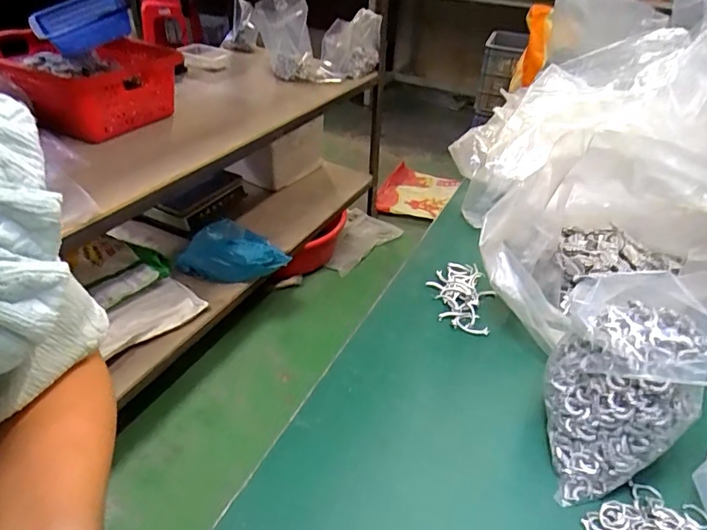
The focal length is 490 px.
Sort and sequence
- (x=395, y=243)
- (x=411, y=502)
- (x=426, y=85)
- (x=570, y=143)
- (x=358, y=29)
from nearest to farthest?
(x=411, y=502) < (x=570, y=143) < (x=358, y=29) < (x=395, y=243) < (x=426, y=85)

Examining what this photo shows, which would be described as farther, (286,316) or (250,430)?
(286,316)

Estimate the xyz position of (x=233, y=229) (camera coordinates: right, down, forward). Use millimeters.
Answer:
(-332, -99, 1345)

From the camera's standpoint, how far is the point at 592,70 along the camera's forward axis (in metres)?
0.669

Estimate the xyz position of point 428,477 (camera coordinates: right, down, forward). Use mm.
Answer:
(52, 149, 340)

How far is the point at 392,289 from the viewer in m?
0.504

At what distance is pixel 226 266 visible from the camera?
126.9 centimetres

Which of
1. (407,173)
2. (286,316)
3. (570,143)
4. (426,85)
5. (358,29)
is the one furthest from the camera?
(426,85)

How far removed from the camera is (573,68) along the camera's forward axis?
0.677 m

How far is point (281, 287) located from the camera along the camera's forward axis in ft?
5.126

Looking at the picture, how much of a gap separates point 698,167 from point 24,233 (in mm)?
416

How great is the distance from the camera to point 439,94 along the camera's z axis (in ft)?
8.971

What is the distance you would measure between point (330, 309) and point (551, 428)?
3.972 feet

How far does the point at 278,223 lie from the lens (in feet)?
5.133

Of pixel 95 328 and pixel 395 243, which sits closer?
pixel 95 328

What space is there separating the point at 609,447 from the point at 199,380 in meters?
1.109

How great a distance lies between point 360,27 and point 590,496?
5.146ft

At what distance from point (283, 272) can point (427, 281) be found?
1.130 metres

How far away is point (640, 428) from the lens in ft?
1.020

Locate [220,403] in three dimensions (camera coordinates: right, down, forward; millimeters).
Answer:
(-335, 350, 1225)

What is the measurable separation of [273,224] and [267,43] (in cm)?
61.1

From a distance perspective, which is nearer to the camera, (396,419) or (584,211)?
(396,419)

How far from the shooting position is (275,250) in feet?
4.290
